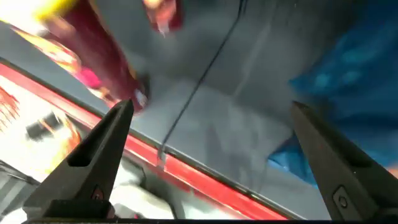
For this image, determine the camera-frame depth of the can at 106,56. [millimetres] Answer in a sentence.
Relative to the camera, the can at 106,56 sits at a depth of 211 millimetres.
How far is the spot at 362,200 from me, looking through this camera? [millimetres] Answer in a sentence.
Relative to the camera, the spot at 362,200 sits at a depth of 69 millimetres.
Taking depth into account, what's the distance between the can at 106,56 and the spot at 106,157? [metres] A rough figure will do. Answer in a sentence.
In the real scene, the can at 106,56 and the spot at 106,157 are separated by 0.15 metres, point to point.
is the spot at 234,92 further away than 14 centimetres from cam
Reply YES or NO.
YES.
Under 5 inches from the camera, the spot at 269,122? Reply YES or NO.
NO.
